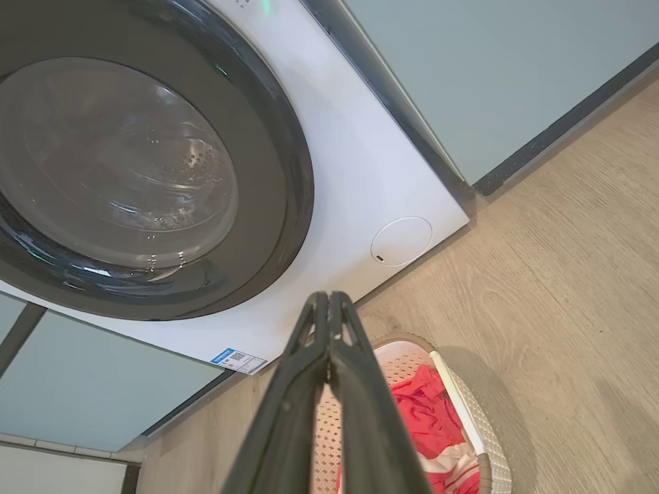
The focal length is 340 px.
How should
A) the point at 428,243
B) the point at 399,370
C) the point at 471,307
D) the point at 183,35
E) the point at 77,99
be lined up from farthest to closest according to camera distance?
1. the point at 428,243
2. the point at 471,307
3. the point at 399,370
4. the point at 77,99
5. the point at 183,35

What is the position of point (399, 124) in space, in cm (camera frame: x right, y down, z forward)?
(9.6, -16.7, 46.4)

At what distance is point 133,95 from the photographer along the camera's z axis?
0.375 m

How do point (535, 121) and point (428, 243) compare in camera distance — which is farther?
point (428, 243)

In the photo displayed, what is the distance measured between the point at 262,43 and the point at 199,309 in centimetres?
40.9

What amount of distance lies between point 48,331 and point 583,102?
3.175ft

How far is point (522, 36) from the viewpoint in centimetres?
42.5

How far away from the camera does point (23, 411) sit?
0.751 metres

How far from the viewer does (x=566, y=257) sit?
1.610 feet

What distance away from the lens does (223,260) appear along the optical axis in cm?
52.1

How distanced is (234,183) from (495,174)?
16.61 inches

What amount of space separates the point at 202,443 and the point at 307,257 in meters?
0.638

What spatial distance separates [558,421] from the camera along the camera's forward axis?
0.406 meters

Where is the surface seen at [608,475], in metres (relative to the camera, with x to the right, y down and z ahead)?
(0.296, 0.243, 0.350)

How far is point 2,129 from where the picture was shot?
0.366 metres

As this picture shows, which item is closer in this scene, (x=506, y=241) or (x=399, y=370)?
(x=399, y=370)

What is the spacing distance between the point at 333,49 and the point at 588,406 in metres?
0.509

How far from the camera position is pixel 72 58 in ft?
1.070

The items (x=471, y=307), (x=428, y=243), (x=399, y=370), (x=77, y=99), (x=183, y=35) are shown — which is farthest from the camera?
(x=428, y=243)

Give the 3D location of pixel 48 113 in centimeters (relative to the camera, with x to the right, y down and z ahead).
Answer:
(-31.9, -15.1, 37.2)

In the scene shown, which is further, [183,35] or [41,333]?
[41,333]

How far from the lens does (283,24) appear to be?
1.177 feet

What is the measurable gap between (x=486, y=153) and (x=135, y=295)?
23.52 inches
